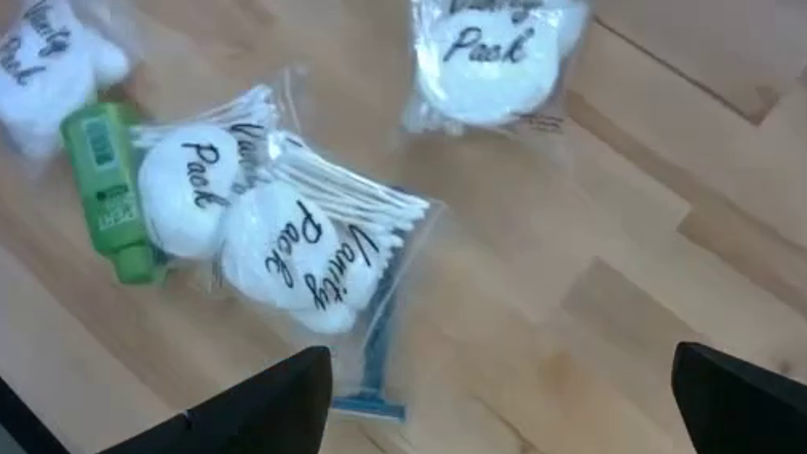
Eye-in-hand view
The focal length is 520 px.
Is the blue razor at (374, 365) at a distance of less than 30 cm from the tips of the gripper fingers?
Yes
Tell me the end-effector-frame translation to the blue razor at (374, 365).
5.7 cm to the left, 7.5 cm down, 13.7 cm forward
